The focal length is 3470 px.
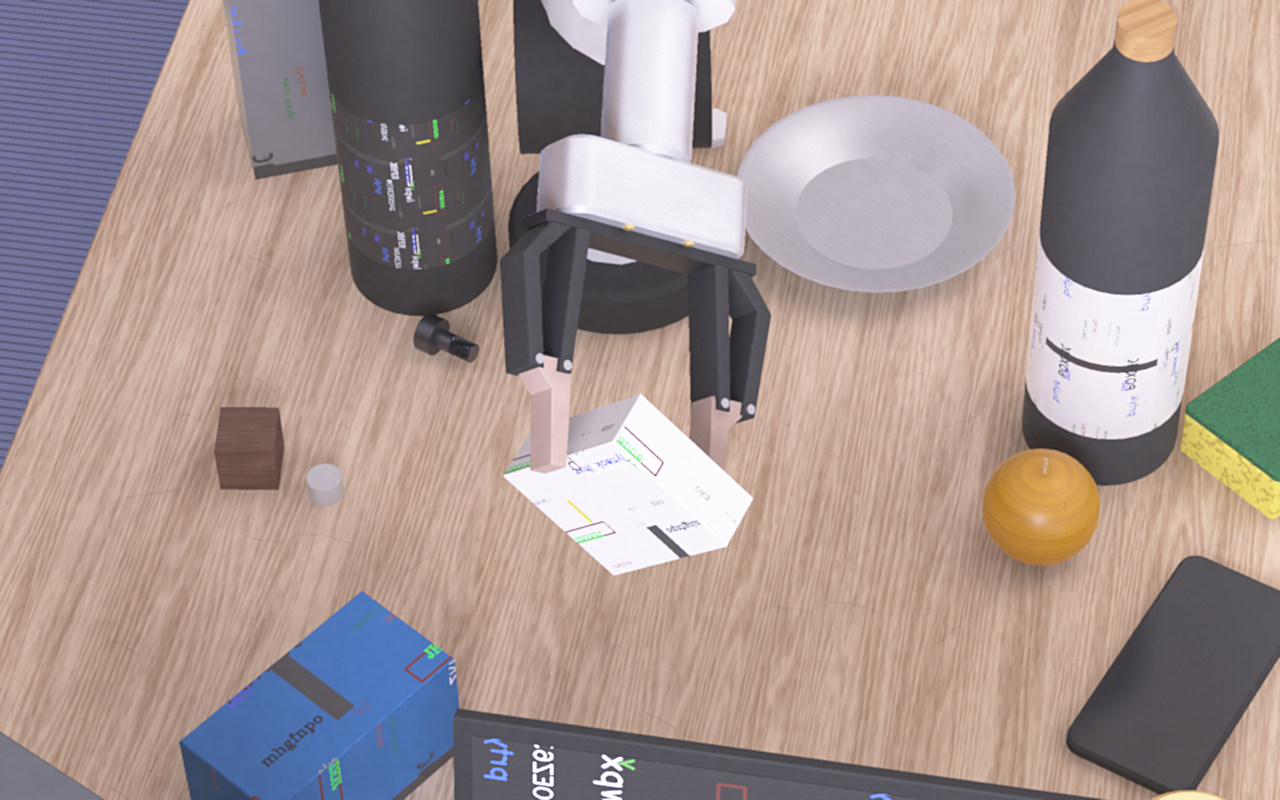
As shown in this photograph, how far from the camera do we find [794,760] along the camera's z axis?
1582 millimetres

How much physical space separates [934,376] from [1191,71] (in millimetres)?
308

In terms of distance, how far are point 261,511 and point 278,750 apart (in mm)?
238

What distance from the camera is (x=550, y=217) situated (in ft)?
5.159

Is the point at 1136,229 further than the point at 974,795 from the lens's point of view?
Yes

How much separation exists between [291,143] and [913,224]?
0.380m

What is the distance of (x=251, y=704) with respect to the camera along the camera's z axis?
1.758 metres

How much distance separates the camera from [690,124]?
162.1cm

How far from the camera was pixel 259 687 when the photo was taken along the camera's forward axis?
5.789ft

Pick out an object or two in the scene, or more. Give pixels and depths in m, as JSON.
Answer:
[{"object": "bolt", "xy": [440, 338], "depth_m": 2.008}, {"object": "plate", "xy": [876, 193], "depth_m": 2.097}]

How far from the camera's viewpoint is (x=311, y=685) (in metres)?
1.765

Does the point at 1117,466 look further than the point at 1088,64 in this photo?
No

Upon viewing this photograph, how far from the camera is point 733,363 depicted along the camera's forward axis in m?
1.635

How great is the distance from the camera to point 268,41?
204.2 cm

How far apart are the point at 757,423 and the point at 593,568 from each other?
0.140 metres

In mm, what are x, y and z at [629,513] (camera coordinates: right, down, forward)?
(-5, 51, 1570)

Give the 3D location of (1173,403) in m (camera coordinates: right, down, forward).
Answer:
(0.295, 0.002, 1.918)
